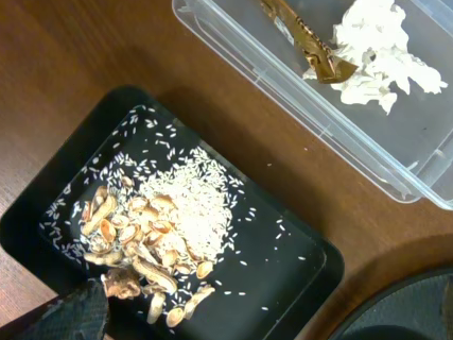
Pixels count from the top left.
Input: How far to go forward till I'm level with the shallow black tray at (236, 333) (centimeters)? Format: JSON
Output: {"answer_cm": 16.8}
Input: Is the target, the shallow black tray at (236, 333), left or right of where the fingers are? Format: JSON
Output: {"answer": "left"}
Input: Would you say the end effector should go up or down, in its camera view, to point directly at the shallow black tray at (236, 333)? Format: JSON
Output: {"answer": "down"}
